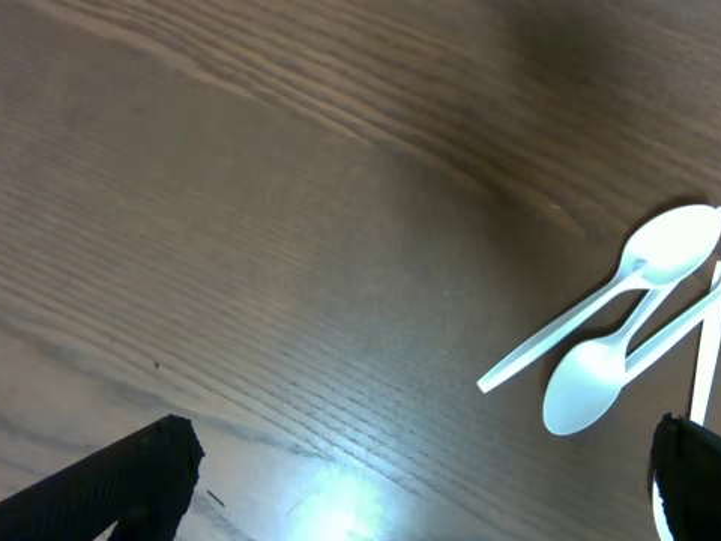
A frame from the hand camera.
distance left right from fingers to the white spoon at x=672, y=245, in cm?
Around 15.0 cm to the right.

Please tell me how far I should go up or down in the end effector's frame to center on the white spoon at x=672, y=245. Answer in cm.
The gripper should go 4.1 cm down.

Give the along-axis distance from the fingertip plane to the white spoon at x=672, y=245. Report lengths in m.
0.195 m.

